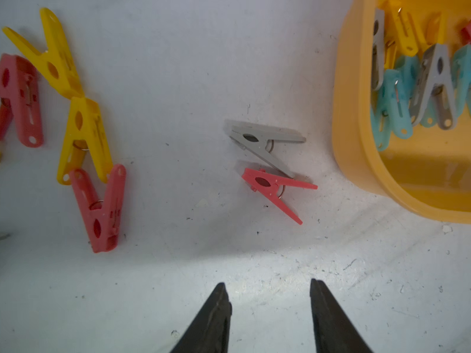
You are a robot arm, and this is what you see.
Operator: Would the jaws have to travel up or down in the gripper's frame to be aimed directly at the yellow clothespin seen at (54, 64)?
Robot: Up
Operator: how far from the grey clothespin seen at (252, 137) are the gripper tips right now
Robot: Roughly 95 mm
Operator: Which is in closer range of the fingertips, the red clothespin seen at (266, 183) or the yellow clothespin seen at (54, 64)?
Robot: The red clothespin
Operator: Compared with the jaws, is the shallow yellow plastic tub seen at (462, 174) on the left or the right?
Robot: Right
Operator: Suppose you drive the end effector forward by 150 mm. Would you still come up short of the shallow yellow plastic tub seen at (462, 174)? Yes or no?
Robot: No
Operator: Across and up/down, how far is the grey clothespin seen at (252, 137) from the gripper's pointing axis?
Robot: Left 8 mm, then up 45 mm
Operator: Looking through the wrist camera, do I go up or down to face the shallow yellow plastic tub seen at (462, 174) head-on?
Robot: Up
